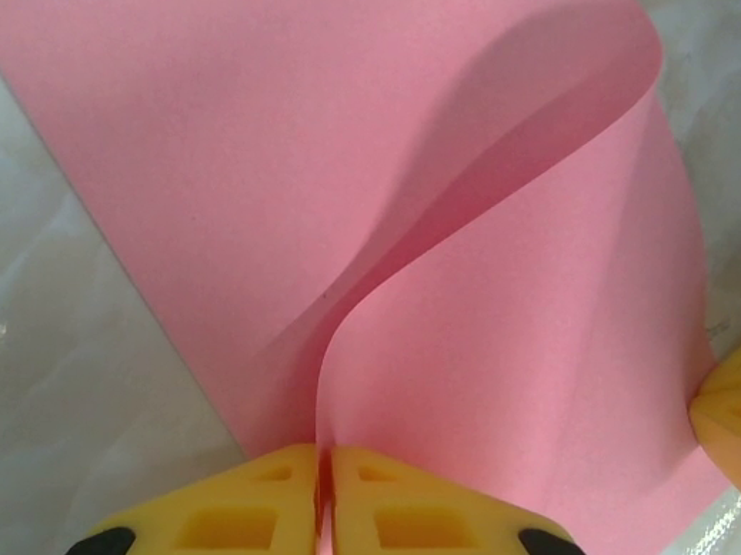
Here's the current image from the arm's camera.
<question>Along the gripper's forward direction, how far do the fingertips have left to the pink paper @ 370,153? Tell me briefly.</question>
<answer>0.8 inches in the pointing direction.</answer>
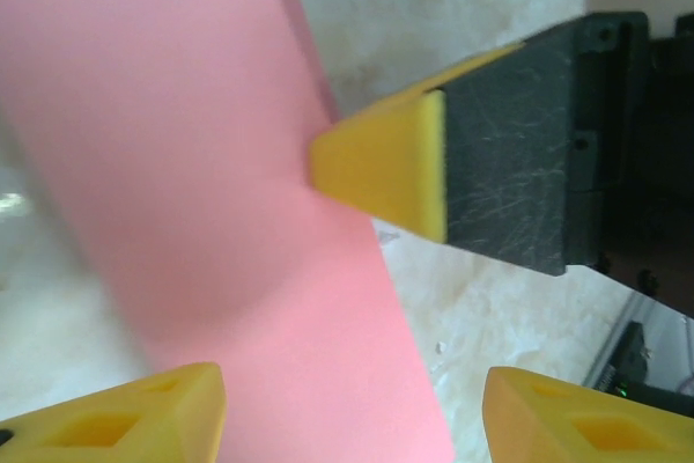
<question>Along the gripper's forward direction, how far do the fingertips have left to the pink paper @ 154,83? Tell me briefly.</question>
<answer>2.6 inches in the pointing direction.</answer>
